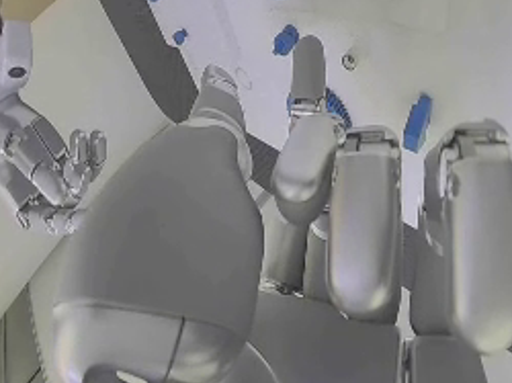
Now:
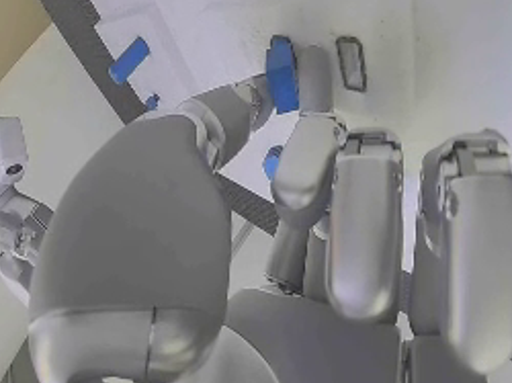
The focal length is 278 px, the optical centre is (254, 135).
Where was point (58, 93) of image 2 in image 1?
[78, 47]
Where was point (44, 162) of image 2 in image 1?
[57, 114]
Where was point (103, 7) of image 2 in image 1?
out of view
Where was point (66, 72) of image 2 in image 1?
[88, 28]
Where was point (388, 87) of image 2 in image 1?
out of view
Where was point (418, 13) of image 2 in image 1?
out of view
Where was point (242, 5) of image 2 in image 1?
out of view
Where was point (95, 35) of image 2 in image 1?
out of view
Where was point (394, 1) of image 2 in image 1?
out of view
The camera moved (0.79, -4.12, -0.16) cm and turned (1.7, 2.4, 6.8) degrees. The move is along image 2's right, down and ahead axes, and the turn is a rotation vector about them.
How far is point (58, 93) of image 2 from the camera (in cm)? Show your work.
Same point in image 1: (78, 47)
Lens distortion: too large to triangulate
Depth ≈ 121.7 cm
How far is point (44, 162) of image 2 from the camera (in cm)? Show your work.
Same point in image 1: (57, 114)
Lens distortion: too large to triangulate
Depth ≈ 119.1 cm
